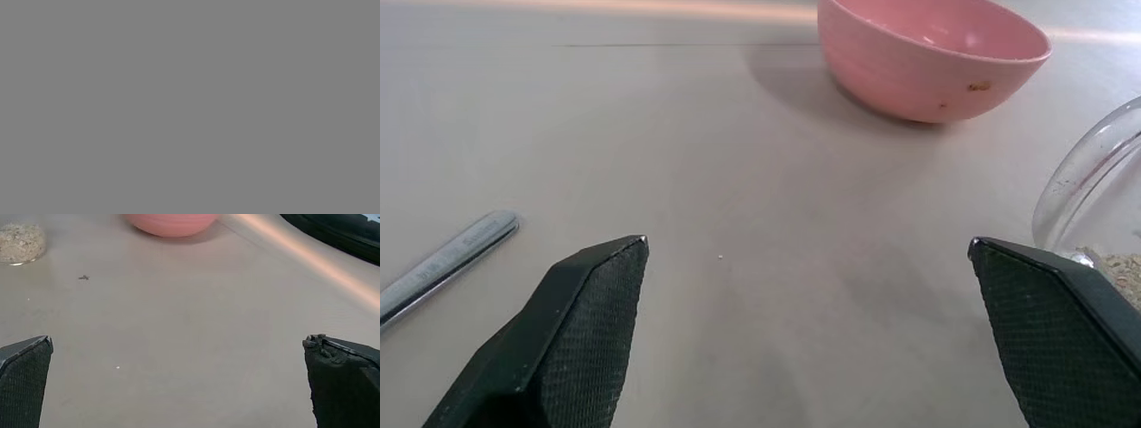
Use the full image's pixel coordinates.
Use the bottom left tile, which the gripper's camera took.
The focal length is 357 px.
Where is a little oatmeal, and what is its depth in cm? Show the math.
Pixel: (16, 244)
Edges: (15, 223), (15, 264)
Apparent size = 264 − 223 = 41 px
Physical size ≈ 3.8 cm
Depth = focal length × physical size / apparent size = 357 × 3.8 / 41 = 33.1 cm
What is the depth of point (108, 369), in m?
0.25
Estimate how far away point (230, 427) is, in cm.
21.8
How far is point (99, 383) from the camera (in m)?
0.24
